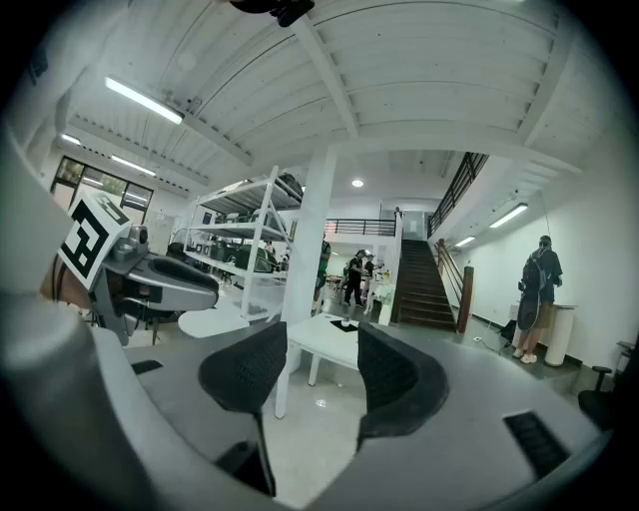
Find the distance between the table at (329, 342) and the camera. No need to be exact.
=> 0.8 meters
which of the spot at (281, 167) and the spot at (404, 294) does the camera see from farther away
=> the spot at (404, 294)
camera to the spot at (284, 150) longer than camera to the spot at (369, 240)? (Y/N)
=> N
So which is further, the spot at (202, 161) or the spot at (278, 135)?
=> the spot at (202, 161)
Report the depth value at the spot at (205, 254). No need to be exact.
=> 2.0 meters
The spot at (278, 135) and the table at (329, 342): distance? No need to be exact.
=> 2.5 meters
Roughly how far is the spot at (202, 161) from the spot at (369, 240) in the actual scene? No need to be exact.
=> 6.6 meters
